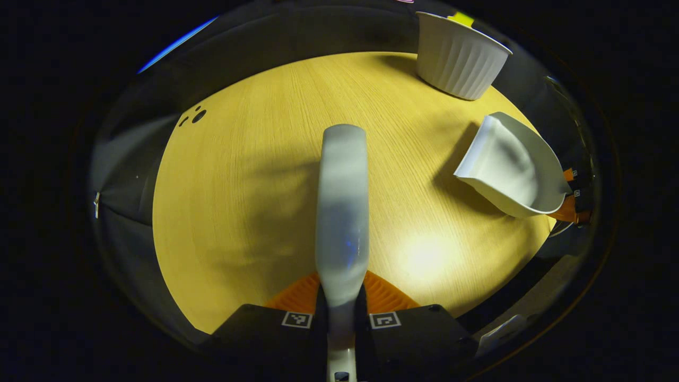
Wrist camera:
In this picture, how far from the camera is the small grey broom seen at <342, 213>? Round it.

The small grey broom seen at <342, 213> sits 10cm from the camera.

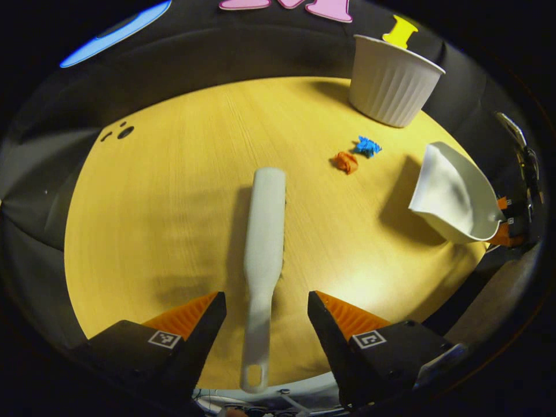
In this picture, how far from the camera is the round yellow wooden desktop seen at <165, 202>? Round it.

The round yellow wooden desktop seen at <165, 202> sits 21cm from the camera.

